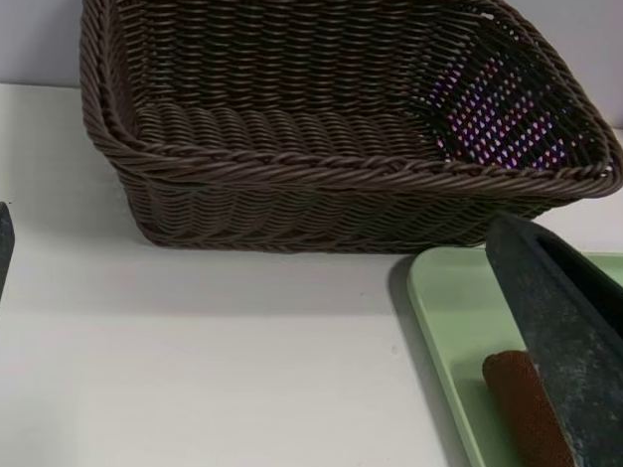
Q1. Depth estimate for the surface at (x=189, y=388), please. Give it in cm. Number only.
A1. 32.1

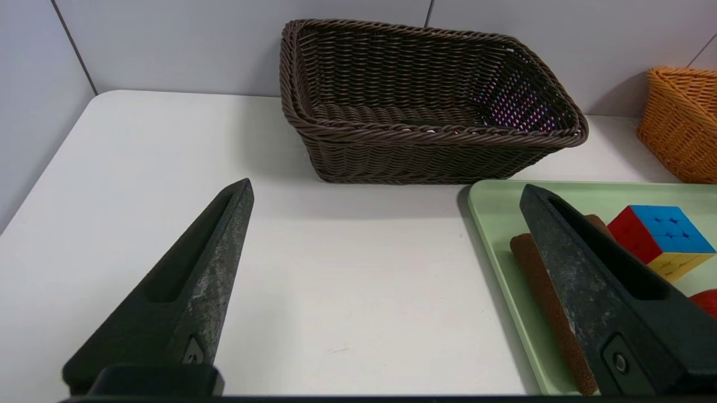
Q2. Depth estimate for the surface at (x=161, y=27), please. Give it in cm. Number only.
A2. 40.3

